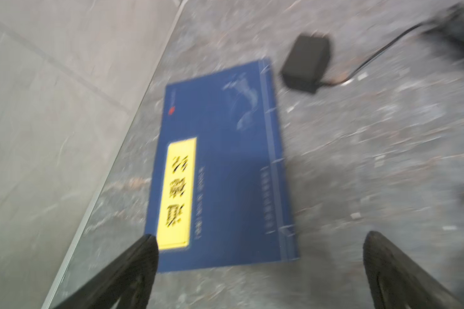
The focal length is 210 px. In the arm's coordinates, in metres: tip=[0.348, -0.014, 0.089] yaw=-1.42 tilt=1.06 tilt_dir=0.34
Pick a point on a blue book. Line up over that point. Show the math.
Blue book: at (220, 171)
Spot straight below the gripper: (287, 257)
Error right in the picture ≈ -0.055 m
Error up in the picture ≈ 0.065 m
Picture right, in the arm's axes = (cos(yaw), sin(yaw)) = (cos(-1.42), sin(-1.42)) = (0.150, -0.989)
Picture up, in the arm's axes = (-sin(yaw), cos(yaw)) = (0.989, 0.150)
Move = error right · picture right + error up · picture up = -0.055 · (0.150, -0.989) + 0.065 · (0.989, 0.150) = (0.056, 0.064) m
Target = tip + move = (0.348, -0.014) + (0.056, 0.064) = (0.404, 0.050) m
Length of the move = √(0.056² + 0.064²) = 0.085 m
Lined up before the move (within 0.02 m)? 0.085 ≥ 0.02, so no
